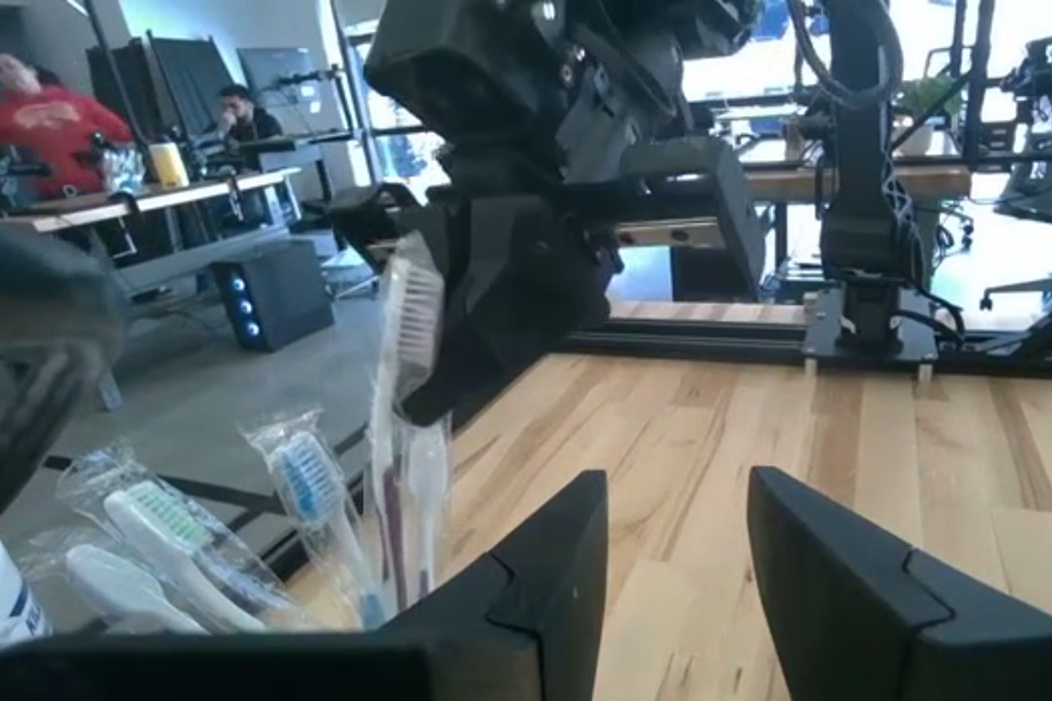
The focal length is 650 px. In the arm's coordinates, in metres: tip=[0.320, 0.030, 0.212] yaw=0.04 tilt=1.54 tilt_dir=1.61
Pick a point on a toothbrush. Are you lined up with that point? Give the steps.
Toothbrush: at (163, 531)
Going straight down, the gripper lands: below the image
Error right in the image ≈ -0.165 m
Error up in the image ≈ 0.081 m
Image right, in the arm's axes = (cos(yaw), sin(yaw)) = (cos(0.04), sin(0.04)) = (0.999, 0.040)
Image up, in the arm's axes = (-sin(yaw), cos(yaw)) = (-0.040, 0.999)
Move = error right * image right + error up * image up = -0.165 * (0.999, 0.040) + 0.081 * (-0.040, 0.999) = (-0.168, 0.074) m
Goal = tip + move = (0.320, 0.030) + (-0.168, 0.074) = (0.152, 0.104) m
Length of the move = sqrt((-0.168)^2 + 0.074^2) = 0.184 m
Lined up (within 0.02 m)? 0.184 >= 0.02, so no
